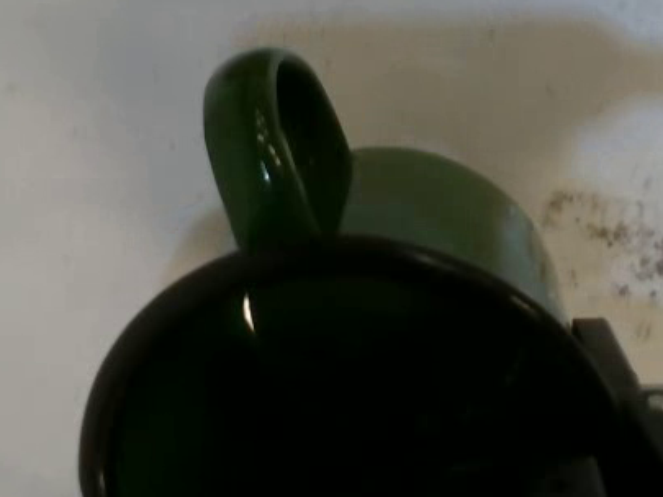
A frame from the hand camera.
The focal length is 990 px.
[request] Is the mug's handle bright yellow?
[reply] No, it's dark green.
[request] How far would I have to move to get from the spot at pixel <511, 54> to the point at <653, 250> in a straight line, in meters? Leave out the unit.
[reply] 0.060
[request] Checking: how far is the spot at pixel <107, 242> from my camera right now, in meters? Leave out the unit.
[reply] 0.265
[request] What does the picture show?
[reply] A close view from above of a shiny dark green mug with a looped handle on a pale, speckled surface.
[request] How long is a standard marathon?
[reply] A standard marathon is about 42.2 kilometres long.
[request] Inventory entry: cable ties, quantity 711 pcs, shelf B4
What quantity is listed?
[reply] The listed quantity is 711 pcs.
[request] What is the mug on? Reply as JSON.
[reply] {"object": "mug", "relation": "on", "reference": "pale surface"}
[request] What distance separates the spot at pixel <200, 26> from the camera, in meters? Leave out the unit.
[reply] 0.246
